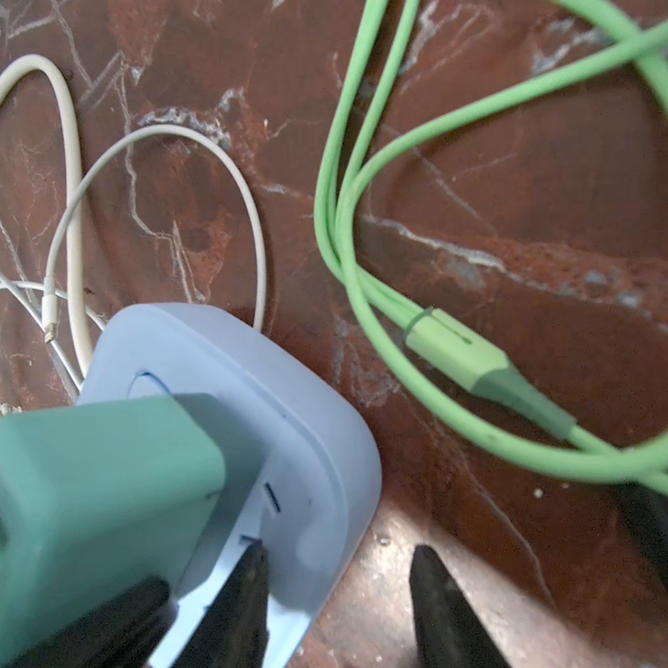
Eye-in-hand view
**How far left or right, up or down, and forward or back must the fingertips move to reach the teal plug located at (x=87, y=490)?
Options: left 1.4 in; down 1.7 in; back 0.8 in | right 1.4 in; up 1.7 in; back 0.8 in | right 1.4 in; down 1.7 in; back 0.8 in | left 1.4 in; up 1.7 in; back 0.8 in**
left 1.4 in; up 1.7 in; back 0.8 in

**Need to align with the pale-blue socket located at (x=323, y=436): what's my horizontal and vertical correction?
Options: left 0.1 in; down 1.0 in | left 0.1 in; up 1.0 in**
left 0.1 in; up 1.0 in

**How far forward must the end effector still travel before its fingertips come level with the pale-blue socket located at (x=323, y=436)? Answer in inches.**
0.5 in

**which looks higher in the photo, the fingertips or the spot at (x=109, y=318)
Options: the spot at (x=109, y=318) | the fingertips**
the spot at (x=109, y=318)

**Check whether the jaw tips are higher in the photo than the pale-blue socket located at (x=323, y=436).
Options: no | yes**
no

